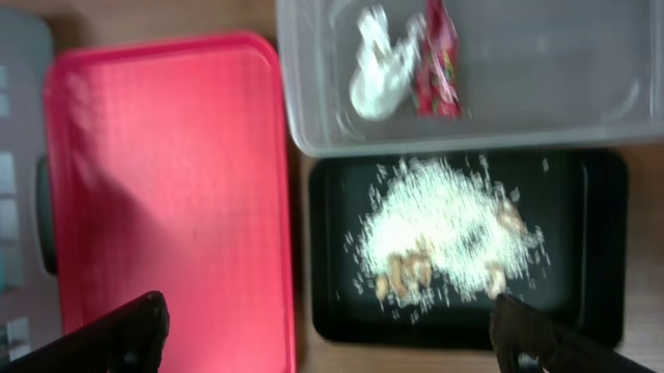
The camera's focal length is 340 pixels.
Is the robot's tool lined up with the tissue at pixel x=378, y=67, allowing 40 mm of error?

no

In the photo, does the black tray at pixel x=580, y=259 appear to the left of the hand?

no

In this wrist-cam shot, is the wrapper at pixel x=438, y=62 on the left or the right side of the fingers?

right

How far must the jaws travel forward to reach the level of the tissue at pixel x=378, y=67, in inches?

9.7 in

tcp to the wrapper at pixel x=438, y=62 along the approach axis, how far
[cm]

26.0 cm

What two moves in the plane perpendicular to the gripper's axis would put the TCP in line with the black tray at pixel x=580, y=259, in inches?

right by 9.3 in, down by 4.9 in

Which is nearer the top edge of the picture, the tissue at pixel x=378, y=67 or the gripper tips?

the tissue at pixel x=378, y=67

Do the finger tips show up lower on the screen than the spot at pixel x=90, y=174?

yes

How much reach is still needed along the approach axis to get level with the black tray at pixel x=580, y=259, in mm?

188 mm

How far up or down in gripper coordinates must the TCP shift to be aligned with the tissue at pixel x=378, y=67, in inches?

up by 1.7 in

